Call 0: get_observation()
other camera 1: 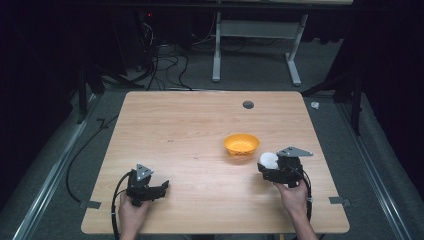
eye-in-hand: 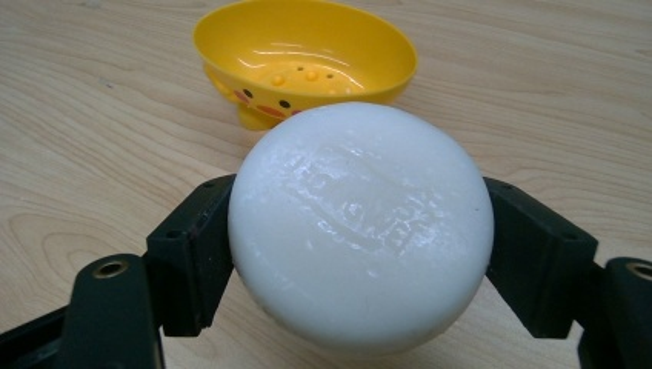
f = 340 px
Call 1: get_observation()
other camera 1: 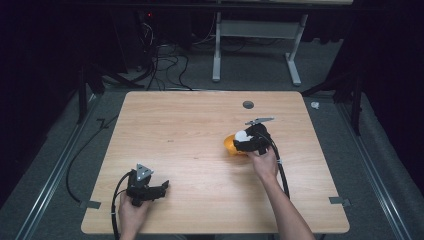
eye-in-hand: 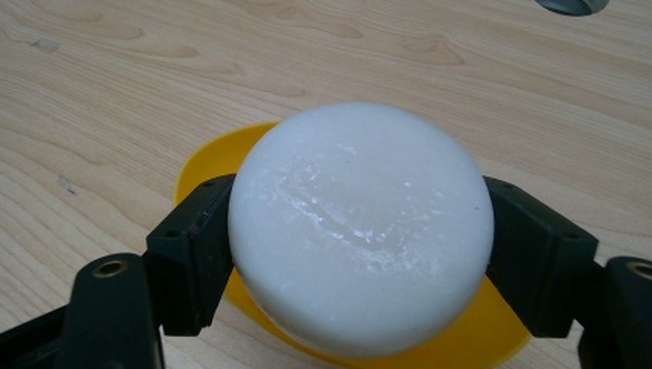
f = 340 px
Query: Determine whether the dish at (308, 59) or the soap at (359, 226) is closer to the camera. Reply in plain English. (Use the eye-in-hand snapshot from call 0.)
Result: The soap is the nearer one.
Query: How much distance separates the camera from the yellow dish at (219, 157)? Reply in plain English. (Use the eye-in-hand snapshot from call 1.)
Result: Maybe 13.2 centimetres.
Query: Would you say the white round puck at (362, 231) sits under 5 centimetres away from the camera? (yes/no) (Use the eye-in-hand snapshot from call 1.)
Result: No.
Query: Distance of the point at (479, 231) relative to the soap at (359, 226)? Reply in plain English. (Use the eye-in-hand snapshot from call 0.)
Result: roughly 2.7 centimetres
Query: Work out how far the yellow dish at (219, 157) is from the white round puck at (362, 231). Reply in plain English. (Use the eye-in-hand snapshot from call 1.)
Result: The distance is about 8.1 centimetres.
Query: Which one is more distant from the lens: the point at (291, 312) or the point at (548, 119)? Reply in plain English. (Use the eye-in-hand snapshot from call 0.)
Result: The point at (548, 119) is further away.
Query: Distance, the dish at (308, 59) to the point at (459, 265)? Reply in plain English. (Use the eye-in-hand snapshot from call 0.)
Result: I'd say 17.5 centimetres.
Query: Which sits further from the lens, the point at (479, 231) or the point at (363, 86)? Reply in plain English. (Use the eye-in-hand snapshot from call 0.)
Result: The point at (363, 86) is further.
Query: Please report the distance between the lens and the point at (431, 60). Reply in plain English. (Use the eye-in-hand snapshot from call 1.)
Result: Its depth is about 21.1 centimetres.
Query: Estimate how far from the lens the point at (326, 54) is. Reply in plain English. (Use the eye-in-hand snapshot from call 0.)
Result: About 20.8 centimetres.
